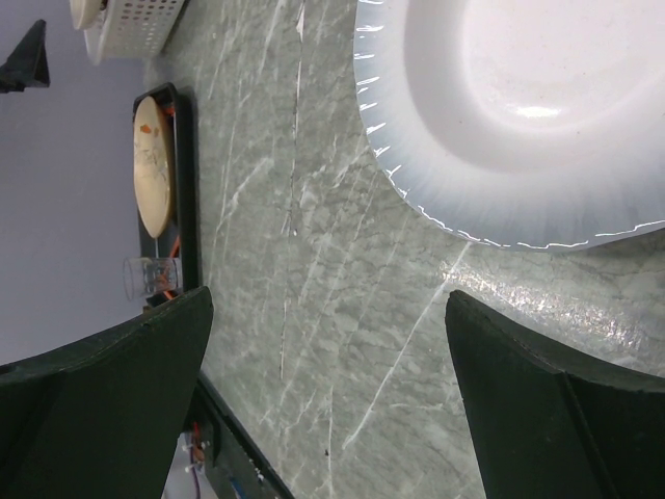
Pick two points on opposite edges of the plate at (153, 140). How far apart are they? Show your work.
Actual size ~ 19.8 cm
Edges: (153, 99), (153, 237)
Apparent size = 237 - 99 = 138 px
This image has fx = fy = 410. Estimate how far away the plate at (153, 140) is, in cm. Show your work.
Distance from the camera = focal length * actual size / apparent size = 410 * 19.8 / 138 = 58.8 cm
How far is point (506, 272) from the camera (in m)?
0.19
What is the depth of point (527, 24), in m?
0.17
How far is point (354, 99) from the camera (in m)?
0.27
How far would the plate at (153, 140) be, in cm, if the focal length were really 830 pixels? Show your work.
Distance from the camera = focal length * actual size / apparent size = 830 * 19.8 / 138 = 119.1 cm
